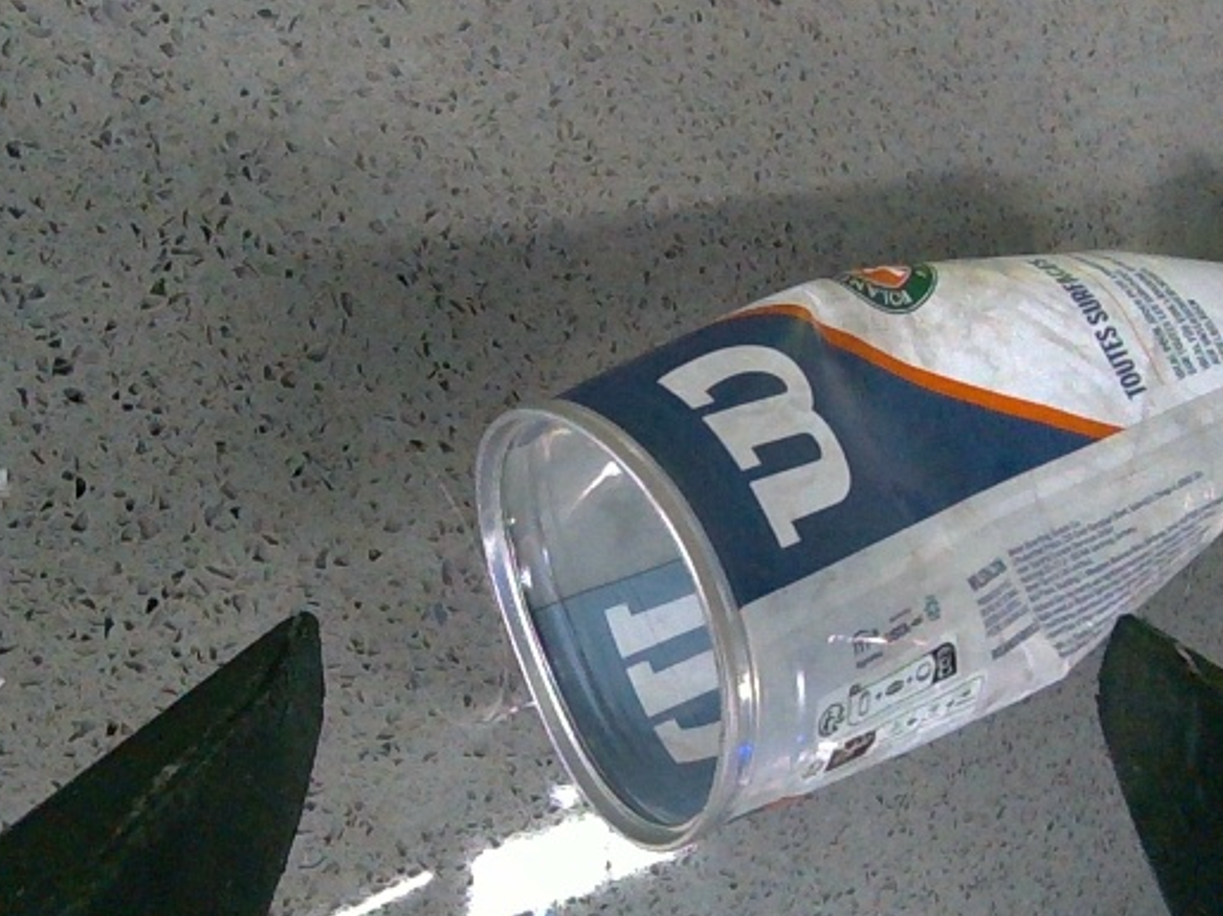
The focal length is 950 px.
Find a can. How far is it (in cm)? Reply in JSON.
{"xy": [845, 519], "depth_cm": 13.7}
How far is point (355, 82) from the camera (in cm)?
17.8
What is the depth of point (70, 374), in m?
0.152
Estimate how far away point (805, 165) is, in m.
0.239
